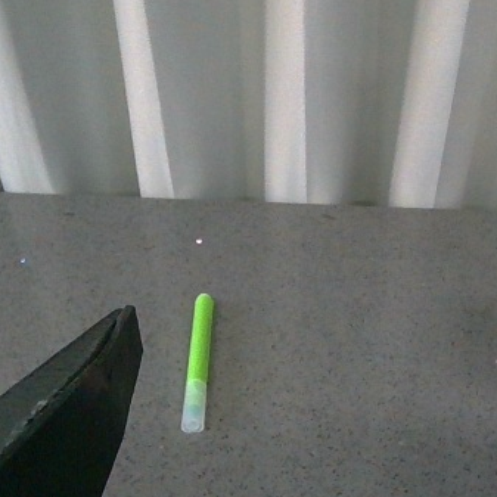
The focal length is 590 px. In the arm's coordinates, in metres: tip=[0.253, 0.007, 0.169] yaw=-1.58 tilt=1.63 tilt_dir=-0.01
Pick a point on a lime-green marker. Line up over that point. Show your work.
Lime-green marker: at (195, 388)
Where the gripper would land: below the picture
Error right in the picture ≈ -0.091 m
Error up in the picture ≈ 0.245 m
Picture right, in the arm's axes = (cos(yaw), sin(yaw)) = (cos(-1.58), sin(-1.58)) = (-0.009, -1.000)
Picture up, in the arm's axes = (-sin(yaw), cos(yaw)) = (1.000, -0.009)
Move = error right × picture right + error up × picture up = -0.091 × (-0.009, -1.000) + 0.245 × (1.000, -0.009) = (0.246, 0.089) m
Target = tip + move = (0.253, 0.007) + (0.246, 0.089) = (0.499, 0.096) m
Length of the move = √(0.246² + 0.089²) = 0.262 m
Lined up to begin with (within 0.02 m)? 0.262 ≥ 0.02, so no
